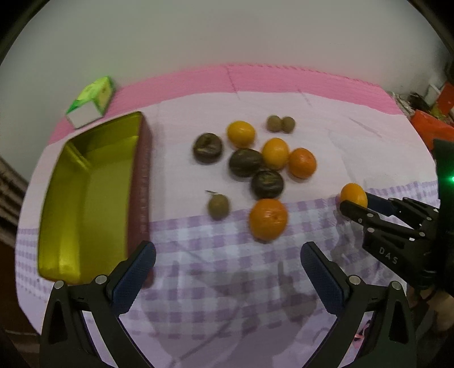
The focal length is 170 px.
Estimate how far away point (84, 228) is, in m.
0.182
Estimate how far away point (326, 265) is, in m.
0.076
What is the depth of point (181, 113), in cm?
27.8
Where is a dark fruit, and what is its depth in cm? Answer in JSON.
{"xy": [207, 148], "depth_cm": 21.2}
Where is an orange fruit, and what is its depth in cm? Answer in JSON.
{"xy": [268, 216], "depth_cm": 15.8}
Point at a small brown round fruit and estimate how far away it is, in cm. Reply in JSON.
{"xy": [287, 122], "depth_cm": 23.9}
